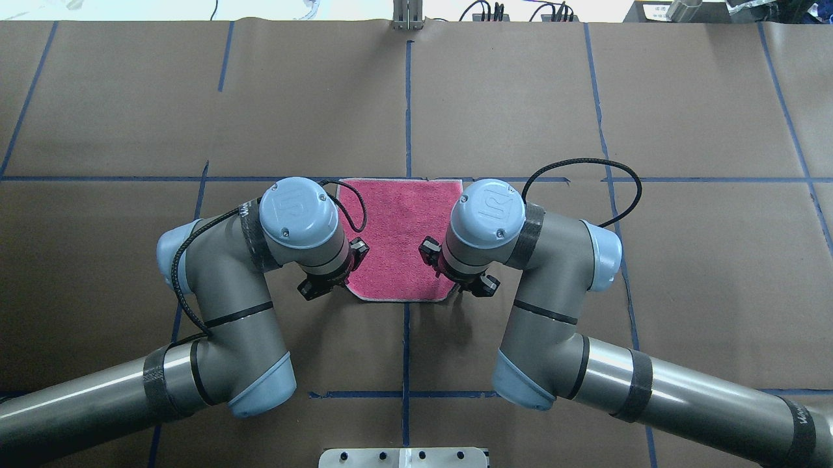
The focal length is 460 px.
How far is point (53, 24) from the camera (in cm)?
102.6
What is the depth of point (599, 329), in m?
0.795
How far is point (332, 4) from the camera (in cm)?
119.8
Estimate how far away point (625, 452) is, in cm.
73.0
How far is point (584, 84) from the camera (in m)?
0.982
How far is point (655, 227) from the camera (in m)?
0.862
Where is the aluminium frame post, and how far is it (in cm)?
(407, 14), 99.1 cm
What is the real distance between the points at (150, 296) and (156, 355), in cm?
37.7
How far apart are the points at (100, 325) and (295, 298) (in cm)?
33.8
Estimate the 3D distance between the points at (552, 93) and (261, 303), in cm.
75.9
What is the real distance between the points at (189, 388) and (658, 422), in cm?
49.5
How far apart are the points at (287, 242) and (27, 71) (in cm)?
93.3
